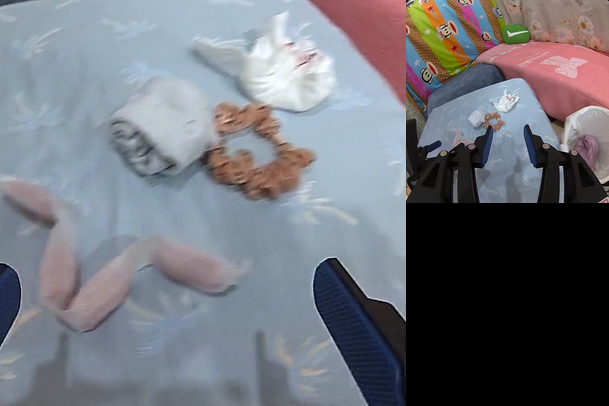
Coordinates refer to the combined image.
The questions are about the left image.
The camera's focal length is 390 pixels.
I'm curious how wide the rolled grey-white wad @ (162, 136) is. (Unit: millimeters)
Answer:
around 64 mm
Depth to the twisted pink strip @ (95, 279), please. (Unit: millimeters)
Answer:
around 176 mm
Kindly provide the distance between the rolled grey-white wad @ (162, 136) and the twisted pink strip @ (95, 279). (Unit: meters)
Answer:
around 0.090 m
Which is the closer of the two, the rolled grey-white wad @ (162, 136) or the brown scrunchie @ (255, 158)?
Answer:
the rolled grey-white wad
